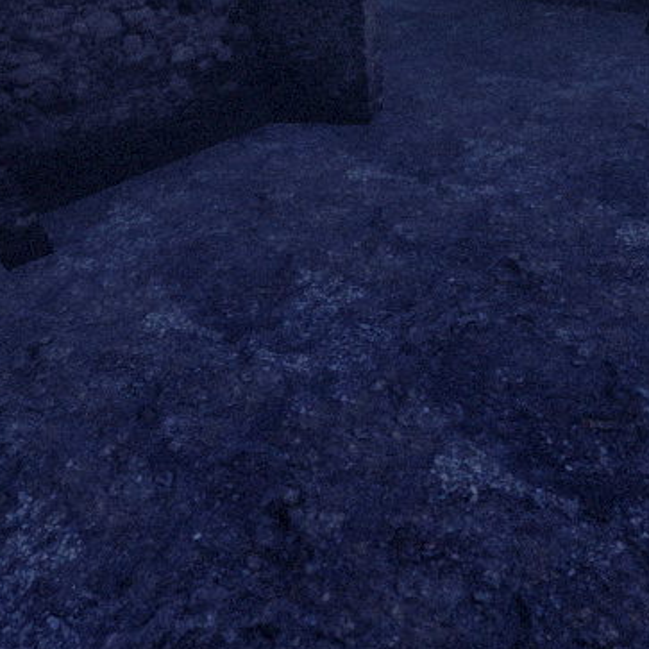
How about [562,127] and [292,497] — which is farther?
[562,127]

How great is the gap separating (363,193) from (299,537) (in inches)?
182

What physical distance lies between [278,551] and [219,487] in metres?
0.72

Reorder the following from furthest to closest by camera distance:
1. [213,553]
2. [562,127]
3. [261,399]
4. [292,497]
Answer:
[562,127], [261,399], [292,497], [213,553]

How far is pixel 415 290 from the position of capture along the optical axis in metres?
5.52

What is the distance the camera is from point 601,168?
6.81 meters

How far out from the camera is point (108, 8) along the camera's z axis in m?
7.46

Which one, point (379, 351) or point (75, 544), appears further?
point (379, 351)

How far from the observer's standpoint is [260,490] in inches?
155

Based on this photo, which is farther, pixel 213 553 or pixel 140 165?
pixel 140 165

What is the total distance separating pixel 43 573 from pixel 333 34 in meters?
7.37

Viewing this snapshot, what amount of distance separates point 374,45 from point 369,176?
7.00 ft

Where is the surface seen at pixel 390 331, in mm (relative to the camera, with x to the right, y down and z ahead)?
(578, 98, 5108)

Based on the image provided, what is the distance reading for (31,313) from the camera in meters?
6.13

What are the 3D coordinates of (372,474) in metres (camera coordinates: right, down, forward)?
(0.34, 1.08, 3.93)

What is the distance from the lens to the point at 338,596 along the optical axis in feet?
10.7

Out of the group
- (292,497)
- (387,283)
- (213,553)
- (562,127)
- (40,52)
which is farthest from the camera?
(562,127)

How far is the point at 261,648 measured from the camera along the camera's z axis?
3075 millimetres

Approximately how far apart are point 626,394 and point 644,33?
325 inches

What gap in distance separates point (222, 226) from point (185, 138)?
2.38 m

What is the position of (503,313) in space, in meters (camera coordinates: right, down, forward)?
(1.56, -0.06, 5.09)

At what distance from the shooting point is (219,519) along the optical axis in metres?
3.80

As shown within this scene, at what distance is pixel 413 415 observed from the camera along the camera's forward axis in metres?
4.31
